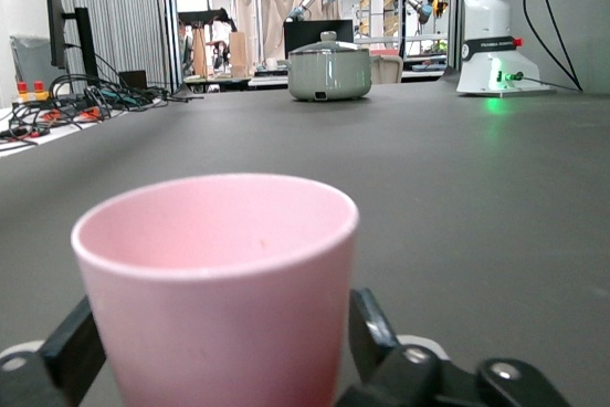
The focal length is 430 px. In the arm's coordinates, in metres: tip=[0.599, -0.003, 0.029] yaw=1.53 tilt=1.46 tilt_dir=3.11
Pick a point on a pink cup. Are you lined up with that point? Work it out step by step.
Pink cup: pixel (216, 275)
Spot straight below the gripper: (238, 377)
Error right in the image ≈ 0.006 m (as if seen from straight overhead; perspective puts the point's pixel left of the landing spot)
Error up in the image ≈ -0.069 m (as if seen from straight overhead; perspective puts the point's pixel above the landing spot)
Image right, in the arm's axes = (cos(yaw), sin(yaw)) = (cos(1.53), sin(1.53)) = (0.041, 0.999)
Image up, in the arm's axes = (-sin(yaw), cos(yaw)) = (-0.999, 0.041)
Move = error right · image right + error up · image up = 0.006 · (0.041, 0.999) + (-0.069) · (-0.999, 0.041) = (0.069, 0.003) m
New position = tip + move = (0.599, -0.003) + (0.069, 0.003) = (0.668, 0.000) m
Distance to move = √(0.069² + 0.003²) = 0.069 m
Lined up (within 0.02 m)? 0.069 ≥ 0.02, so no
